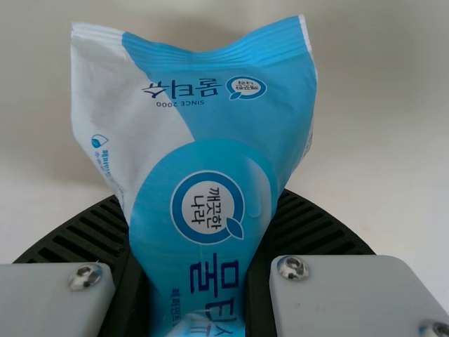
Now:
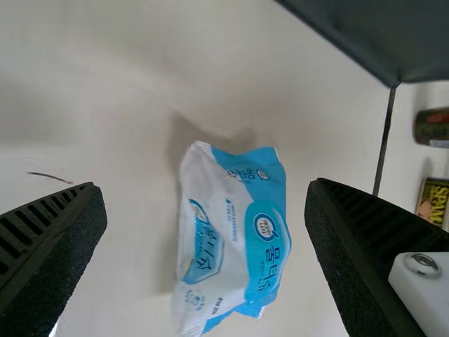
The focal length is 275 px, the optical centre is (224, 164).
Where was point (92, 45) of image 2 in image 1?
out of view
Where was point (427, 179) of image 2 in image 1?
out of view
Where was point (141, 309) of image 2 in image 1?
hidden
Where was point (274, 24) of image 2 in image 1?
out of view
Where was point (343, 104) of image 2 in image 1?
out of view
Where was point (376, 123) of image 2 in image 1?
out of view
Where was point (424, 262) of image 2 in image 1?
on the gripper
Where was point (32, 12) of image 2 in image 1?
out of view
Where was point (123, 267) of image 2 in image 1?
hidden
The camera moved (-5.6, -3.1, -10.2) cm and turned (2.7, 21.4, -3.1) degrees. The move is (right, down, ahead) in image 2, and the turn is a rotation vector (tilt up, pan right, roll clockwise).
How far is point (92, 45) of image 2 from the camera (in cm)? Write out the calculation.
In image 1: out of view, so can't triangulate
Depth by eye ~ 16.3 cm
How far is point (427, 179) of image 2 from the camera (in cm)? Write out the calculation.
In image 1: out of view, so can't triangulate
Depth by eye ~ 44.6 cm
